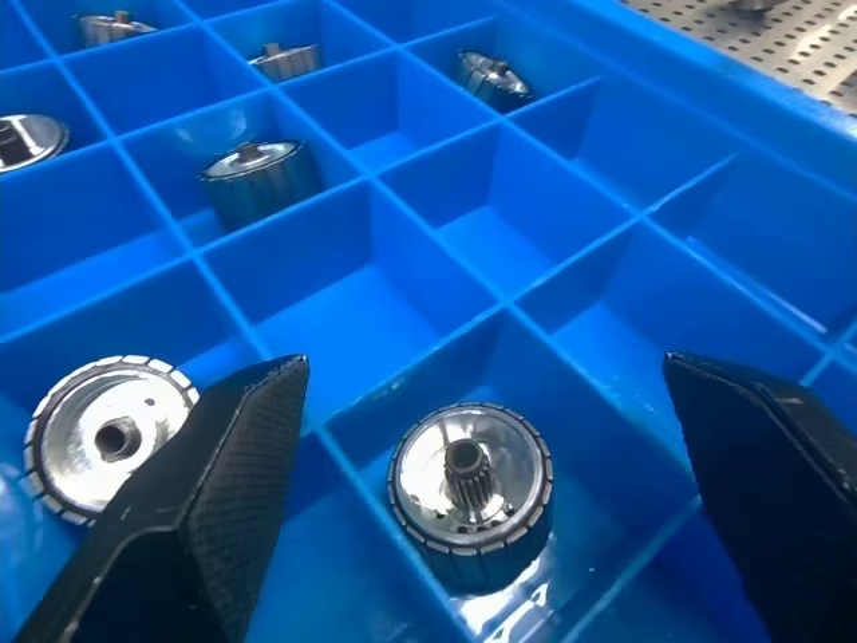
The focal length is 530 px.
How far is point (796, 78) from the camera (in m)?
0.31
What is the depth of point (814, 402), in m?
0.07
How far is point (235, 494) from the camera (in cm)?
6.8
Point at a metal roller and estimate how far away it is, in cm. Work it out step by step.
Location: (468, 490)
Edge pixels: (426, 418), (528, 562)
Size in the image = sqrt((528 - 426)^2 + (562 - 418)^2) = 176 px
True size: about 3.9 cm
Distance = focal length * true size / size in the image = 530 * 3.9 / 176 = 11.7 cm
